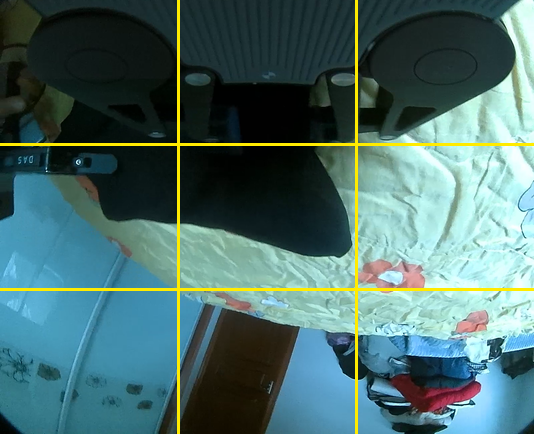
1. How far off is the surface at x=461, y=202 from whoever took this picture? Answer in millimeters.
around 154 mm
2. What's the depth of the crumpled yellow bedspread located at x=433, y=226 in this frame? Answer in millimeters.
around 185 mm
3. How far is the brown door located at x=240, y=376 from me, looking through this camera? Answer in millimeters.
around 2050 mm
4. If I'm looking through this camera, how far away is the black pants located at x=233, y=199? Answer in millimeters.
around 170 mm
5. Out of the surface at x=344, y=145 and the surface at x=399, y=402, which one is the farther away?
the surface at x=399, y=402
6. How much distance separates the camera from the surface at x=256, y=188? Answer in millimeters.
around 162 mm
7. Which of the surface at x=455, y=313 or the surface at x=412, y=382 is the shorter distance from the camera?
the surface at x=455, y=313
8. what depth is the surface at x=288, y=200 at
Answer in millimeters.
around 164 mm
